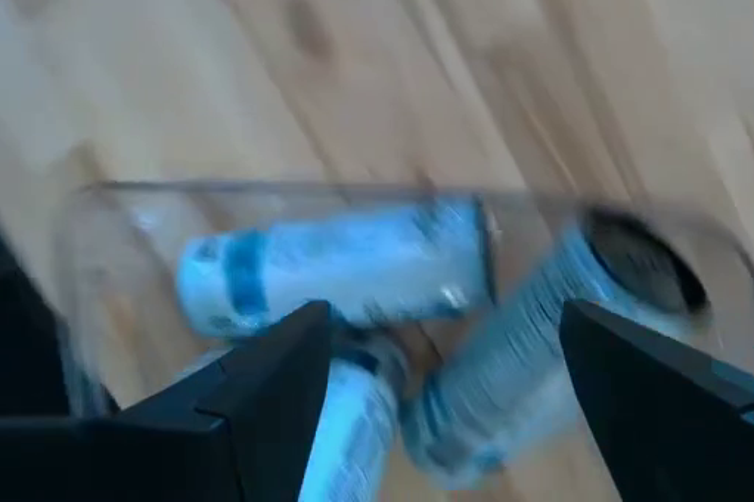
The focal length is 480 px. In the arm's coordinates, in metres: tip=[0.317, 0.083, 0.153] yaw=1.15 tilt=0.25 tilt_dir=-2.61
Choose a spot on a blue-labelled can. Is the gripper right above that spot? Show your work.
Blue-labelled can: at (325, 272)
Spot straight below the gripper: (481, 230)
Gap right in the image ≈ -0.068 m
Gap up in the image ≈ -0.021 m
Image right, in the arm's axes = (cos(yaw), sin(yaw)) = (cos(1.15), sin(1.15)) = (0.408, 0.913)
Image up, in the arm's axes = (-sin(yaw), cos(yaw)) = (-0.913, 0.408)
Move = gap right × image right + gap up × image up = -0.068 × (0.408, 0.913) + (-0.021) × (-0.913, 0.408) = (-0.009, -0.071) m
Goal = tip + move = (0.317, 0.083) + (-0.009, -0.071) = (0.308, 0.012) m
Length of the move = √((-0.009)² + (-0.071)²) = 0.072 m
Lined up (within 0.02 m)? 0.072 ≥ 0.02, so no
